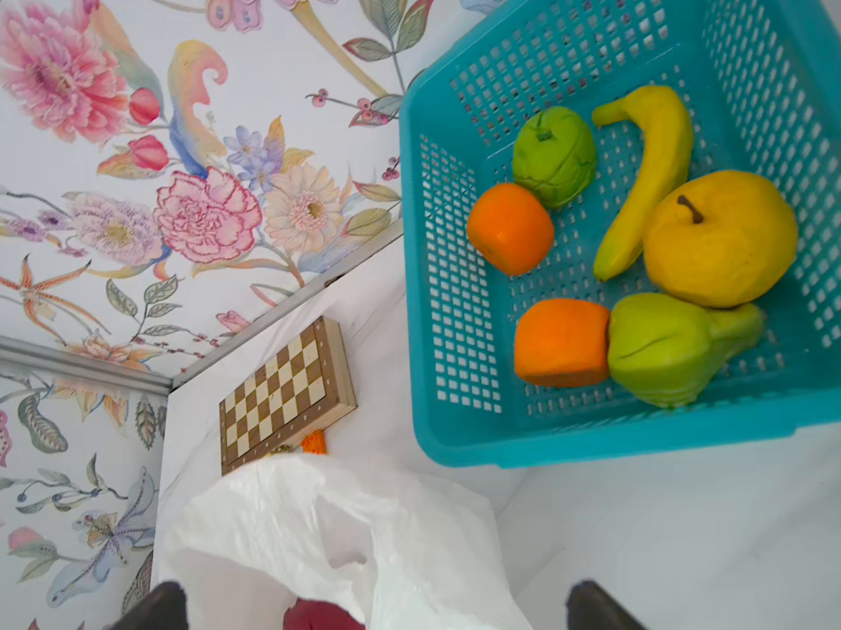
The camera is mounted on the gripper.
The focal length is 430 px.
Hooking the yellow apple near column 720, row 238 and towing it rightward across the picture would take it which way, away from the centre or toward the centre? Answer: away from the centre
Is the yellow apple near column 720, row 238 closer to the image's right edge than to its left edge? Answer: yes
Because of the banana near column 643, row 179, which side of the frame is the risky lane, left or right? Answer: right
Seen from the wrist camera, if the arm fetches the banana near column 643, row 179 and brings it back to the gripper's starting point, is the trip out a move to the left? Answer: no
